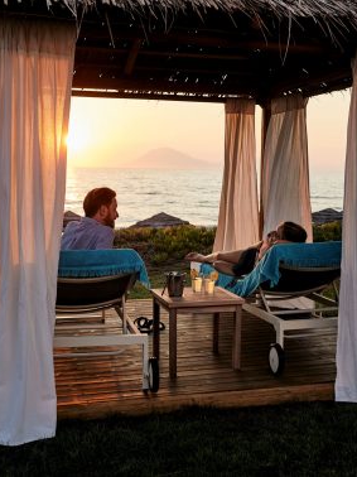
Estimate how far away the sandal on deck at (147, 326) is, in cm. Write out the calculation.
Edges: (134, 320), (165, 330)
True span ≈ 28.1 cm
Apparent span = √((165 - 134)² + (330 - 320)²) = 33 px
Focal length ≈ 640 px
Distance = focal length · true span / apparent span = 640 · 28.1 / 33 = 545.0 cm
